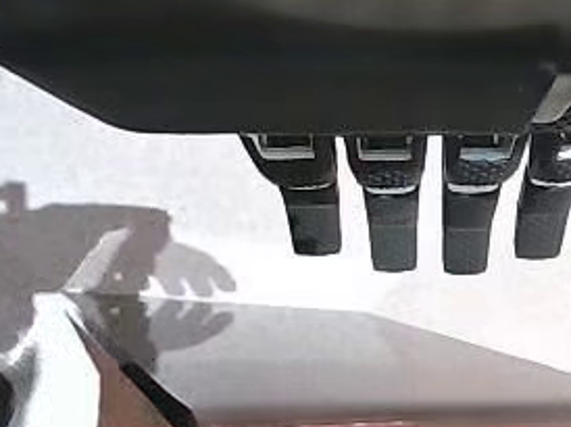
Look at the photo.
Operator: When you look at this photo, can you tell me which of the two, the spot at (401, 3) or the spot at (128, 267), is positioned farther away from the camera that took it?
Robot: I think the spot at (128, 267).
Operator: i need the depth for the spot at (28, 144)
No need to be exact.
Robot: The spot at (28, 144) sits about 0.53 m away.
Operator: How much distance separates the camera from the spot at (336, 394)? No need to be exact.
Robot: Somewhere near 0.27 m.
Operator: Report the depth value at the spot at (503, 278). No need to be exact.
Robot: I'd say 0.67 m.
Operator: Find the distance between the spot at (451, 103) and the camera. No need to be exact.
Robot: That's 0.07 m.
